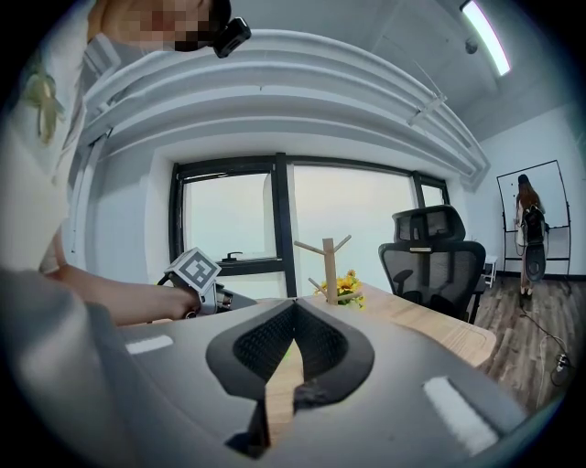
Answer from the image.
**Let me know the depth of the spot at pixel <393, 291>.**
68.6 centimeters

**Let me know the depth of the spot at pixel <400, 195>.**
132.3 centimeters

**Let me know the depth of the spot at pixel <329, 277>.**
26.3 centimeters

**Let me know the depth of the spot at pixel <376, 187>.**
127.4 centimeters

